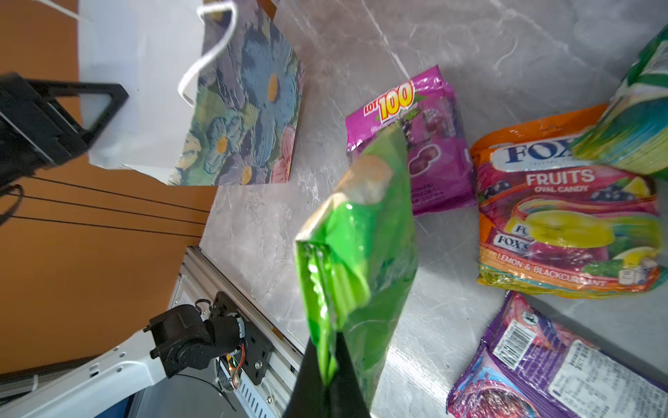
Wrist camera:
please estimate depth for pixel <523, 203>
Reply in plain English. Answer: The camera is 22.1 cm from pixel <523, 203>.
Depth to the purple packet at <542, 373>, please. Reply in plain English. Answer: It's 19.6 cm away.
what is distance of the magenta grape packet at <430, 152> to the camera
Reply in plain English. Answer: It's 25.2 cm away.
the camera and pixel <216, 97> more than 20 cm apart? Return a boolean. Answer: True
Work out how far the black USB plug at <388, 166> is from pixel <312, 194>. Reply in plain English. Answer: There isn't a black USB plug in this view.
